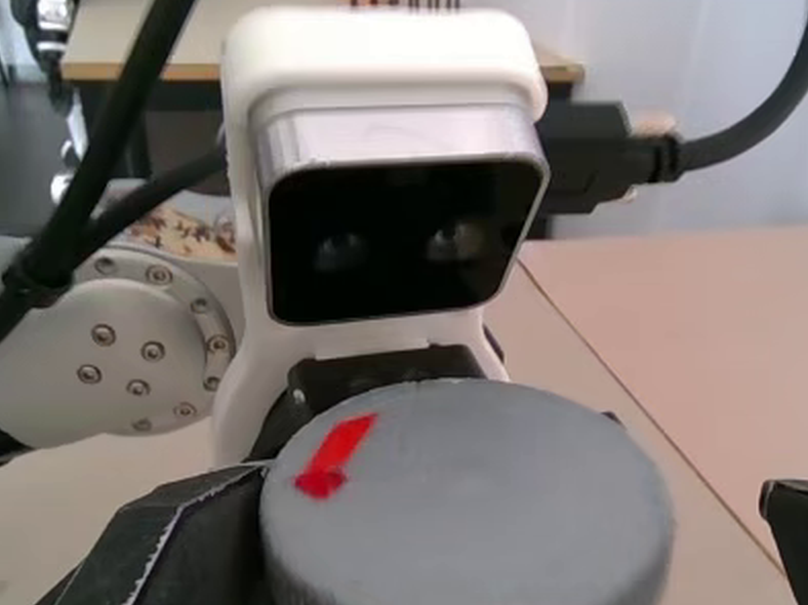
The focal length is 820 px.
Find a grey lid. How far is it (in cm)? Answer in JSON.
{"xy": [489, 550], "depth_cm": 8.0}
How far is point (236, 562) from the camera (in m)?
0.08
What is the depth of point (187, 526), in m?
0.07
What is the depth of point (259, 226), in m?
0.11
